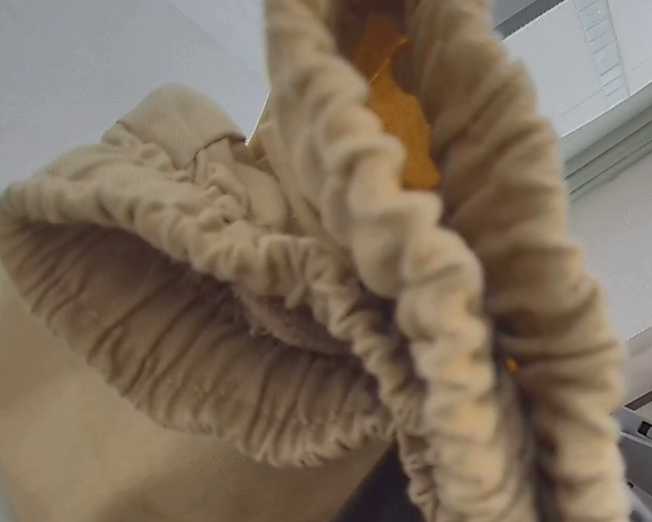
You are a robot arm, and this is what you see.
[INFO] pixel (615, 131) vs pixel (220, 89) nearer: pixel (220, 89)
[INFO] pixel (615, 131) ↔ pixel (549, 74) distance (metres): 0.43
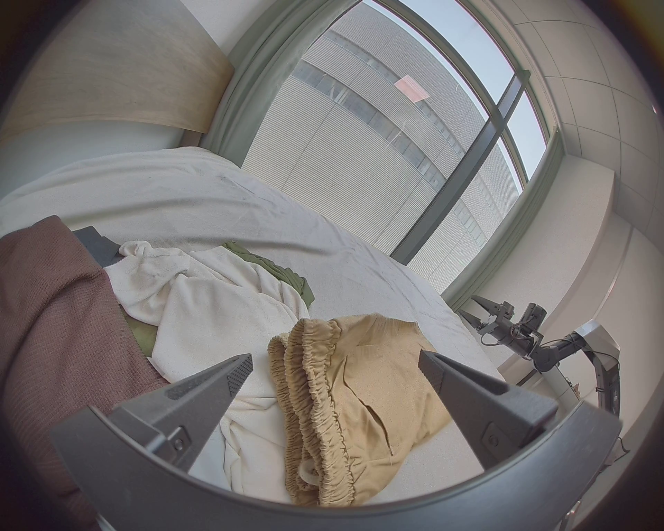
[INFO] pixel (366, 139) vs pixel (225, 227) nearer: pixel (225, 227)
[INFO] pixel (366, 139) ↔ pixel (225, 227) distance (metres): 1.09
